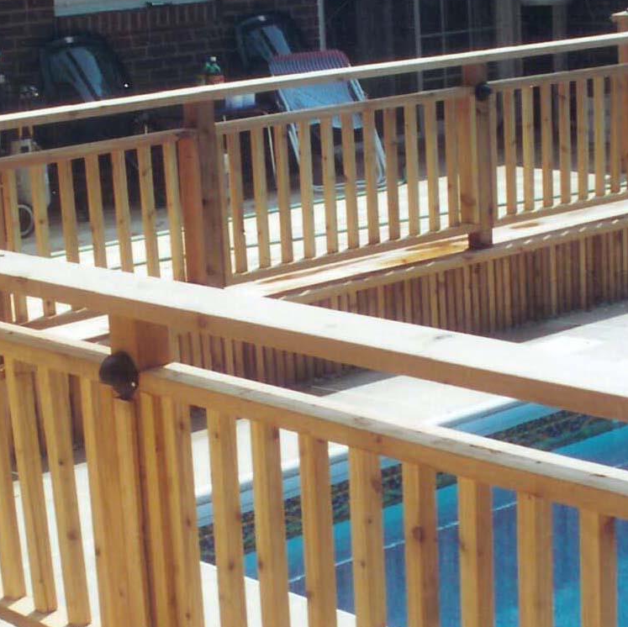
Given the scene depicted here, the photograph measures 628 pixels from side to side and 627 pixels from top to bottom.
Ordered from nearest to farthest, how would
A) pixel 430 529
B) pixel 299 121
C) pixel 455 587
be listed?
pixel 430 529, pixel 455 587, pixel 299 121

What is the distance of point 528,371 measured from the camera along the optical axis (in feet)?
6.76

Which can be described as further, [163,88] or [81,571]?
[163,88]

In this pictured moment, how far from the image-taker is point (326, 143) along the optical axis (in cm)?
648

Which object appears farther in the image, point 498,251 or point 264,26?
point 264,26

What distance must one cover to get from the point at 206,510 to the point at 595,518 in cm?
318

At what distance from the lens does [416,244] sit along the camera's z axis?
6.84 metres

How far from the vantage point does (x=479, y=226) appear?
275 inches

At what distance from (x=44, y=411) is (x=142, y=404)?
0.39 meters

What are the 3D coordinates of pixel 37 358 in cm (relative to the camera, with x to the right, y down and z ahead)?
(-50, 8, 295)

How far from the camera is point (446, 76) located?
12129 millimetres

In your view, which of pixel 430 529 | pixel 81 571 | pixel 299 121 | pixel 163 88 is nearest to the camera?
pixel 430 529

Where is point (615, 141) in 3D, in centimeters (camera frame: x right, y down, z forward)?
(138, -79, 757)

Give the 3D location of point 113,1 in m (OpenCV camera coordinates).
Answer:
(-1.20, -1.87, 9.82)

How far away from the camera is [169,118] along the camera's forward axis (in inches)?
370

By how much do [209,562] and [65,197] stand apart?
54.9 inches

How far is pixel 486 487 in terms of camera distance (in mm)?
2256

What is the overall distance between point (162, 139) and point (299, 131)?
0.93 meters

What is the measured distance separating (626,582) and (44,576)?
108 inches

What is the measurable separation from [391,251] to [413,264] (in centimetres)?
19

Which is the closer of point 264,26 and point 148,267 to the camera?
point 148,267

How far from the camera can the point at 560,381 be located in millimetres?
2013

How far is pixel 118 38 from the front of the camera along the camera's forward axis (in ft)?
31.8
